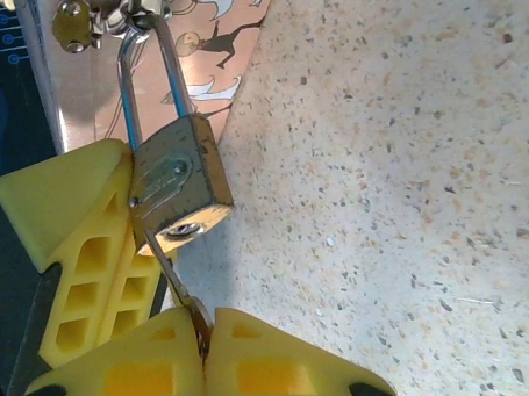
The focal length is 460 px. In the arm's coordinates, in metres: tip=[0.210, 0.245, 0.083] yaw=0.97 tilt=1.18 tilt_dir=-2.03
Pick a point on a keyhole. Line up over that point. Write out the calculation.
Keyhole: at (184, 228)
Where the gripper would land: (470, 237)
Error right in the image ~ -0.026 m
Error up in the image ~ 0.006 m
Image right, in the arm's axes = (cos(yaw), sin(yaw)) = (cos(0.97), sin(0.97)) = (0.565, 0.825)
Image up, in the arm's axes = (-sin(yaw), cos(yaw)) = (-0.825, 0.565)
Move = error right * image right + error up * image up = -0.026 * (0.565, 0.825) + 0.006 * (-0.825, 0.565) = (-0.020, -0.018) m
New position = tip + move = (0.210, 0.245) + (-0.020, -0.018) = (0.190, 0.227) m
Distance to move = sqrt((-0.020)**2 + (-0.018)**2) = 0.027 m
Lined up to begin with (within 0.02 m)? 0.027 >= 0.02, so no
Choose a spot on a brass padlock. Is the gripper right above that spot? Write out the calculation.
Brass padlock: at (180, 188)
Where the gripper would land: (470, 237)
Error right in the image ~ -0.029 m
Error up in the image ~ 0.015 m
Image right, in the arm's axes = (cos(yaw), sin(yaw)) = (cos(0.97), sin(0.97)) = (0.565, 0.825)
Image up, in the arm's axes = (-sin(yaw), cos(yaw)) = (-0.825, 0.565)
Move = error right * image right + error up * image up = -0.029 * (0.565, 0.825) + 0.015 * (-0.825, 0.565) = (-0.029, -0.015) m
New position = tip + move = (0.210, 0.245) + (-0.029, -0.015) = (0.181, 0.230) m
Distance to move = sqrt((-0.029)**2 + (-0.015)**2) = 0.033 m
Lined up (within 0.02 m)? 0.033 >= 0.02, so no
